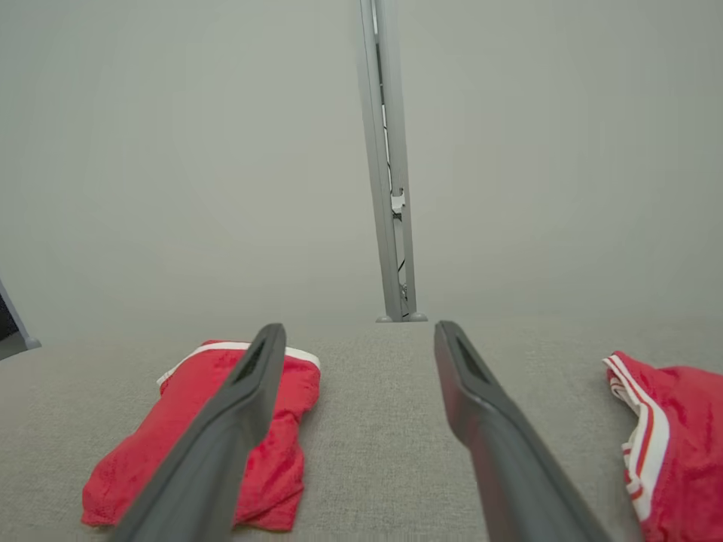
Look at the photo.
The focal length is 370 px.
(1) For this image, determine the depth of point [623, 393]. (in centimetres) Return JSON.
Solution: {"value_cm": 27.4}
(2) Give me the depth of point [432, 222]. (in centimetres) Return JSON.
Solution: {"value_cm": 75.7}
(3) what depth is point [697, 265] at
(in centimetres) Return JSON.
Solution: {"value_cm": 69.1}
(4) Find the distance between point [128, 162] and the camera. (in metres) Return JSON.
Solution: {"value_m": 0.813}
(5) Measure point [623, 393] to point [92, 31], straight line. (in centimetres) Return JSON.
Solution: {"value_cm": 104.8}
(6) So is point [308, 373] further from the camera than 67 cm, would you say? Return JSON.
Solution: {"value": false}
